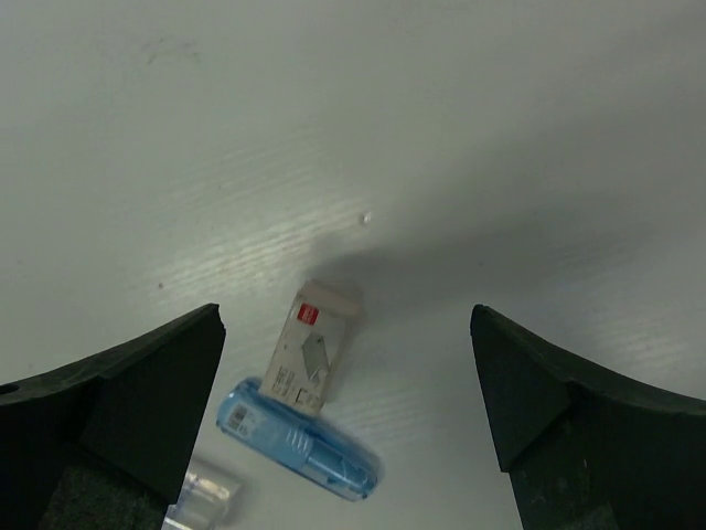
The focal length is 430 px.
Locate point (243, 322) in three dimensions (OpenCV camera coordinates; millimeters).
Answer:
(-59, 30, 214)

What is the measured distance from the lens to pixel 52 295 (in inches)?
8.74

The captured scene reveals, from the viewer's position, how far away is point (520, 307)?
20.2cm

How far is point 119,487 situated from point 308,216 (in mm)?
139

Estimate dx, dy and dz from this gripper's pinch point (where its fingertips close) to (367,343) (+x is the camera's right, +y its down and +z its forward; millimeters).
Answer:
(8, 21, 61)

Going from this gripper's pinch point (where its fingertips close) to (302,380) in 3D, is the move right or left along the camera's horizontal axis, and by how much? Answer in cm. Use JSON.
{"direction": "left", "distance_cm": 2.2}

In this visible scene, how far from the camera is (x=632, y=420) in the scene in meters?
0.060

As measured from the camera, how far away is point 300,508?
0.725ft

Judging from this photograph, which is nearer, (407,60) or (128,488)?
(128,488)

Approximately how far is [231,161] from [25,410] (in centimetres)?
16.0

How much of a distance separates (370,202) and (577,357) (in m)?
0.125

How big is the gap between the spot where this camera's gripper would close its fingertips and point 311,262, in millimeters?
65

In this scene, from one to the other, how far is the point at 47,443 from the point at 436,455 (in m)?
0.180

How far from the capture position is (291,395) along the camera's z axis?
0.200 m

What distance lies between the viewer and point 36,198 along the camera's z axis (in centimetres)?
21.8

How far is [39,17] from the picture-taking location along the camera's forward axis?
0.210m

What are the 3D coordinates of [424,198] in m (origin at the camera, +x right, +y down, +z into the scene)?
(0.028, -0.029, 0.201)

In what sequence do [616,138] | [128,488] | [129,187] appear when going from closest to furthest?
[128,488]
[616,138]
[129,187]

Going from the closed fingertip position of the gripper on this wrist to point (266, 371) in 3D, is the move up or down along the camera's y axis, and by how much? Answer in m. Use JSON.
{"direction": "down", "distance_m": 0.032}

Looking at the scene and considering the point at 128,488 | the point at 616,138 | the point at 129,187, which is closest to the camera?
the point at 128,488

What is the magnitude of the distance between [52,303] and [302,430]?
14.6 centimetres

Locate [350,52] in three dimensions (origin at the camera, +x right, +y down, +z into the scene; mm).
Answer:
(-6, -96, 198)

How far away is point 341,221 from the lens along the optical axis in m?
0.205

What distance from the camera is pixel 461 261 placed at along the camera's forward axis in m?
0.202

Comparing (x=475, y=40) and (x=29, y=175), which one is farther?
(x=29, y=175)

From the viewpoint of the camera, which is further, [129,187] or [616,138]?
[129,187]

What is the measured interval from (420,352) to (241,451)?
0.347ft
